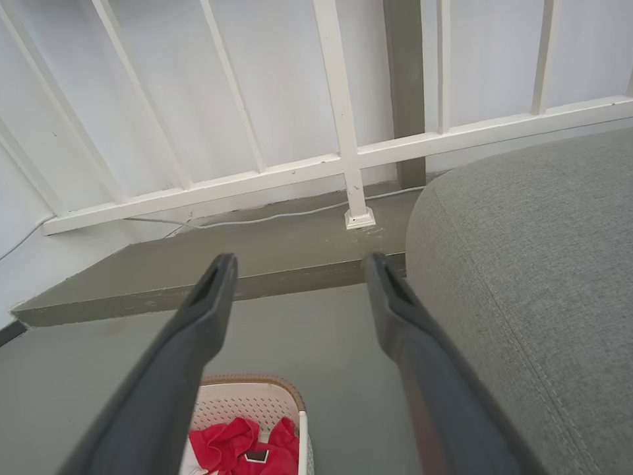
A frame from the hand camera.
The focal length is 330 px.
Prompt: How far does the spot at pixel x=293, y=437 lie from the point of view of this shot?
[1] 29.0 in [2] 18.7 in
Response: 2

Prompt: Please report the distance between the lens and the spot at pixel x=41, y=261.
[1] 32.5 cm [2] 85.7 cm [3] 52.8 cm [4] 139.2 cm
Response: 2

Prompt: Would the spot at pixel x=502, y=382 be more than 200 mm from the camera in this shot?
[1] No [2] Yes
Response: 2

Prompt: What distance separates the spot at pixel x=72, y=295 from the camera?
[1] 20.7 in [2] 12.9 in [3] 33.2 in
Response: 3

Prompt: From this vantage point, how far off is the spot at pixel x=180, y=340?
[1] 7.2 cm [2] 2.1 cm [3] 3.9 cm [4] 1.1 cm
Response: 1

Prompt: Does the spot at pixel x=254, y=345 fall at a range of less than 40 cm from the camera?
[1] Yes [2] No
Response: 2

